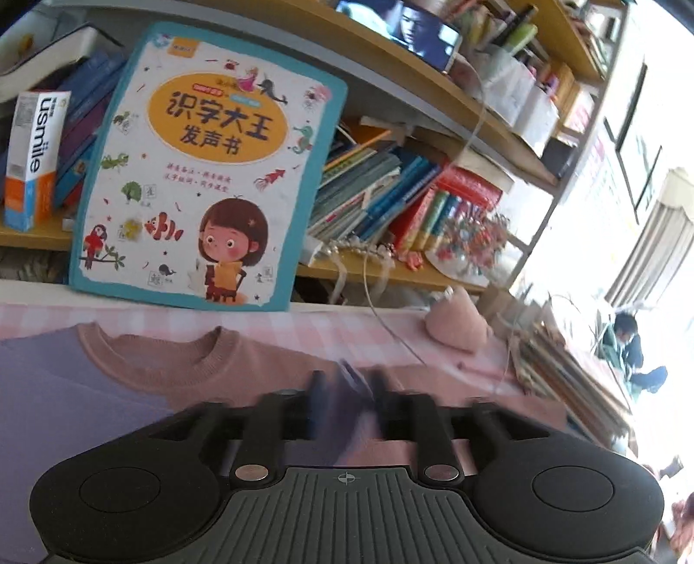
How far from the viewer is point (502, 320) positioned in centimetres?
58.2

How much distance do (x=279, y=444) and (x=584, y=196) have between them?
169.0 centimetres

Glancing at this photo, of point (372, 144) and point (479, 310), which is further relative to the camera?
point (479, 310)

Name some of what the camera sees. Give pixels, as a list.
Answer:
- purple cuff (354,386)
- person (632,346)

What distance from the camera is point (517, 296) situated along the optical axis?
0.633 meters

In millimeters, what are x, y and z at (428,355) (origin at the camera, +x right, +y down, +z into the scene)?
(105, 75, 414)

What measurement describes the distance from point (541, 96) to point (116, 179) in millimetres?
568

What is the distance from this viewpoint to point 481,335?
44.5 centimetres

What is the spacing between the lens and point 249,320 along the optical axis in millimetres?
316

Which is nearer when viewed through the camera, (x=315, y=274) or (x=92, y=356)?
(x=92, y=356)

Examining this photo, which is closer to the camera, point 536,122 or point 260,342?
point 260,342

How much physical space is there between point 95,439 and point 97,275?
0.549ft

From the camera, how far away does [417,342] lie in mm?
430

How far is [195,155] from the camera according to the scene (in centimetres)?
26.2

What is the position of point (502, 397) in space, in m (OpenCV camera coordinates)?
(0.211, 0.135, 0.393)

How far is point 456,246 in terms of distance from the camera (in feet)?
1.870

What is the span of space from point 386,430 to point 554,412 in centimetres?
43.3

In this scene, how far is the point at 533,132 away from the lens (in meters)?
0.405
